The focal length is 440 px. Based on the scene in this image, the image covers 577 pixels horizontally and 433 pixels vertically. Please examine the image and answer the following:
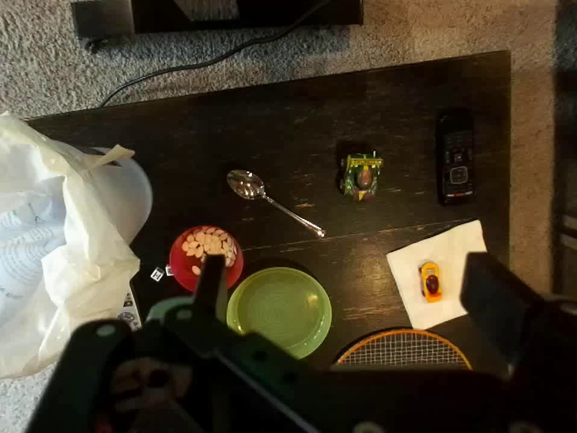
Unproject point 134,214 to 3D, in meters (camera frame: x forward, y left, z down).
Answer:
(0.691, 0.245, -0.003)

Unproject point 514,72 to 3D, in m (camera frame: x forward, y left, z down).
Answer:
(1.143, -0.565, -0.361)

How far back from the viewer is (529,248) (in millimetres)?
1261

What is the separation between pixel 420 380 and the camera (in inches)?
3.72

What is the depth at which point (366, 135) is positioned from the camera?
2.381 ft

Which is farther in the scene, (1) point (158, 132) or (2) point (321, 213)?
(2) point (321, 213)

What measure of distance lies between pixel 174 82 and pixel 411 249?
2.304 ft

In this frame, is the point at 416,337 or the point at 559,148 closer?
the point at 416,337

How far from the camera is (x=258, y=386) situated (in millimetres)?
83

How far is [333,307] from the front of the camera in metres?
0.795

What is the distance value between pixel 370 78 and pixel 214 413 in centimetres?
67.5

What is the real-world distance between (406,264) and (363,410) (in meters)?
0.732

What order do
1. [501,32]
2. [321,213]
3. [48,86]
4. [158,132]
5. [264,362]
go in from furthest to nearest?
[501,32], [48,86], [321,213], [158,132], [264,362]

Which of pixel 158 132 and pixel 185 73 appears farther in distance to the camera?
pixel 185 73

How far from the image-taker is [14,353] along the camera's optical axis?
473 mm

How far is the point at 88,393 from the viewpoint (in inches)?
3.36

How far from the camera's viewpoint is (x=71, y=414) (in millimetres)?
80

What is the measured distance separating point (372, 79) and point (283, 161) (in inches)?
7.47

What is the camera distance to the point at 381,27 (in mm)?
1102

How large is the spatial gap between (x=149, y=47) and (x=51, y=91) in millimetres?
261

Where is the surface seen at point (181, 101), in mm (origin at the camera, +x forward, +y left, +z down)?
(697, 171, -184)

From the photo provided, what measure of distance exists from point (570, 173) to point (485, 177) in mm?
615

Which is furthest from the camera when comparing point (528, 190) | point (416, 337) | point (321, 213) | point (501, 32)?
point (528, 190)
